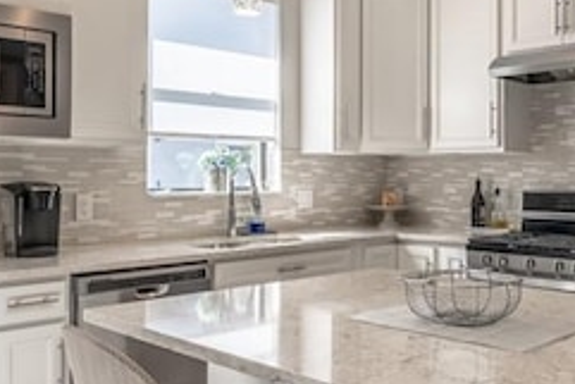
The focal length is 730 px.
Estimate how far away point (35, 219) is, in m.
3.00
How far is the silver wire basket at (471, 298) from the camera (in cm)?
163.4
